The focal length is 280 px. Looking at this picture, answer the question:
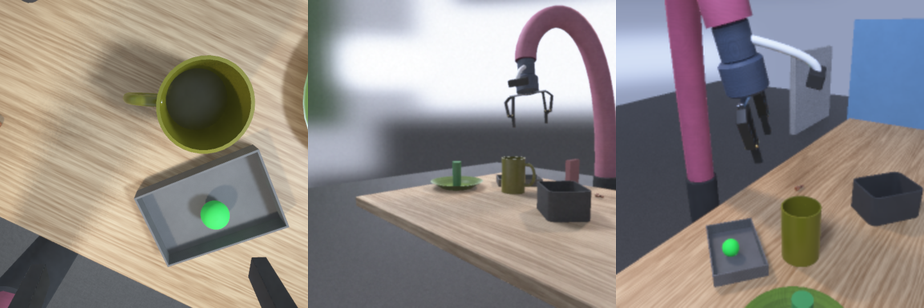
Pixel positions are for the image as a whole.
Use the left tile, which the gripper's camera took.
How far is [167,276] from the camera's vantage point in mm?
392

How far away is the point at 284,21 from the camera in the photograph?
0.304m

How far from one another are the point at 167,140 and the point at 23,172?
202 millimetres

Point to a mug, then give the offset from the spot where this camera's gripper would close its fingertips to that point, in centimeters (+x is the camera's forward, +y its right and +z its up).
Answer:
[202, 104], offset (18.7, 6.0, 11.8)

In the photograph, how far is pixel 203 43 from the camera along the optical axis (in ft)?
1.037

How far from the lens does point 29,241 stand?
133.4cm

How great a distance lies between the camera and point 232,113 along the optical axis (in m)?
0.285

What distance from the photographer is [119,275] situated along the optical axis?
52.50 inches

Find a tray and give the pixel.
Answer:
(220, 185)

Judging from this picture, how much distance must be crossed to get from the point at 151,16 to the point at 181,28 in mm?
37

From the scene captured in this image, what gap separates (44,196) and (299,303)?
37.9 cm

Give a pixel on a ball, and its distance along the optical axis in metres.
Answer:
[215,215], 0.325 metres

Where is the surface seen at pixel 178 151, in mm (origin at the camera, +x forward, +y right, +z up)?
(348, 30, 4)

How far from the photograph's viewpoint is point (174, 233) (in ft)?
1.221

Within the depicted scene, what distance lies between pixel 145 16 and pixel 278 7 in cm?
14.3

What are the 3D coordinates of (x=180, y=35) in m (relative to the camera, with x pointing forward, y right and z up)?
(0.316, 0.029, 0.135)

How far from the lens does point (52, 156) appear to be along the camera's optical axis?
0.364 metres
